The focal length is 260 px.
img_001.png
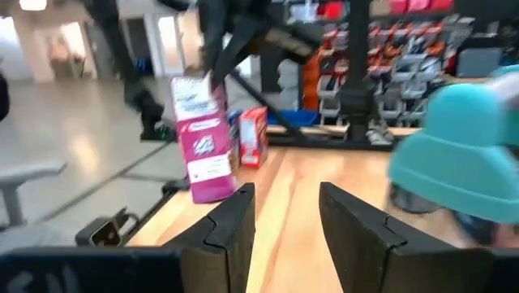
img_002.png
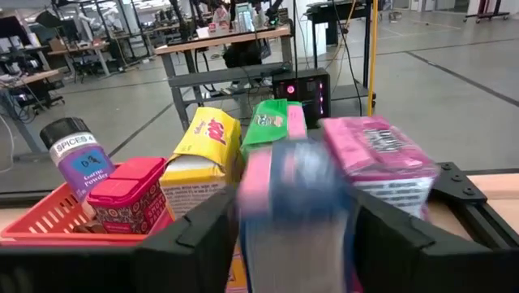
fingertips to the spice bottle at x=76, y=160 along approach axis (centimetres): 15
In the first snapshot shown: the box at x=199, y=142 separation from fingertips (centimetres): 15
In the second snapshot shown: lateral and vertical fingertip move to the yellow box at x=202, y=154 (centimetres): left 4, then up 0
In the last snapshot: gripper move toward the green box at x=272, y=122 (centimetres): left 0, then up 1, then forward 8
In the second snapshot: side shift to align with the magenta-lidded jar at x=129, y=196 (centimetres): left 11
